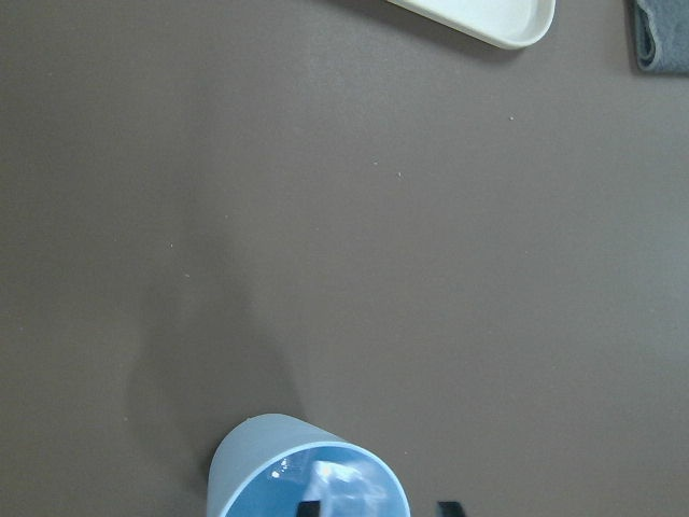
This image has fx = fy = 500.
(1) i need the depth for the spot at x=130, y=54
A: 0.24 m B: 0.38 m
Solution: A: 0.24 m
(2) i need the depth for the spot at x=524, y=265
A: 0.31 m B: 0.15 m
Solution: A: 0.31 m
(3) How far does the spot at x=18, y=393 lie from the point of view of this shot?
A: 0.32 m B: 0.22 m
Solution: B: 0.22 m
(4) Less than 0.2 m between the lens and the spot at x=216, y=134?
A: No B: Yes
Solution: A: No
(5) what depth is the spot at x=24, y=135 at
A: 0.47 m B: 1.00 m C: 2.15 m D: 0.22 m
Solution: D: 0.22 m
(6) What's the depth of the spot at x=353, y=46 in this frame?
A: 0.92 m B: 0.28 m C: 1.67 m D: 0.50 m
Solution: B: 0.28 m
(7) Checking: how far is the spot at x=301, y=372 from the spot at x=216, y=134?
A: 0.13 m B: 1.10 m C: 0.26 m D: 0.54 m
Solution: A: 0.13 m
